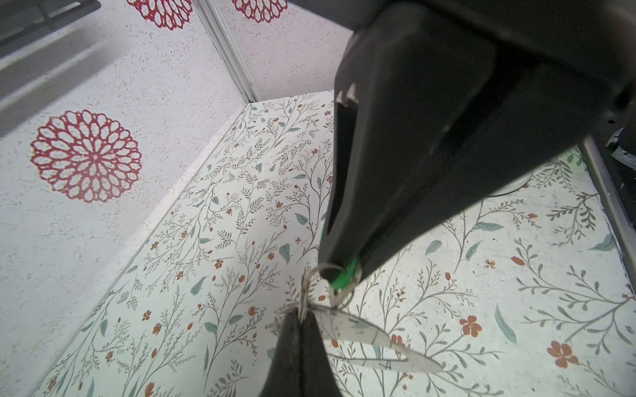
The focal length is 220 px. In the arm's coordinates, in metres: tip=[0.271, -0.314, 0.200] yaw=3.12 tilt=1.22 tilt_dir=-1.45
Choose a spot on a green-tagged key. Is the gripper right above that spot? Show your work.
Green-tagged key: pixel (345, 280)
Going straight down, the gripper lands at: (364, 373)
Error right in the image ≈ 0.026 m, ignoring height (the point only appears left of the landing spot because of the viewpoint)
Error up in the image ≈ 0.007 m
Image right, in the arm's axes = (cos(yaw), sin(yaw)) = (cos(3.12), sin(3.12)) = (-1.000, 0.022)
Image up, in the arm's axes = (-sin(yaw), cos(yaw)) = (-0.022, -1.000)
Move = error right × image right + error up × image up = 0.026 × (-1.000, 0.022) + 0.007 × (-0.022, -1.000) = (-0.026, -0.006) m
Target = tip + move = (0.271, -0.314) + (-0.026, -0.006) = (0.245, -0.320) m
Length of the move = √((-0.026)² + (-0.006)²) = 0.027 m
Lined up (within 0.02 m)? 0.027 ≥ 0.02, so no
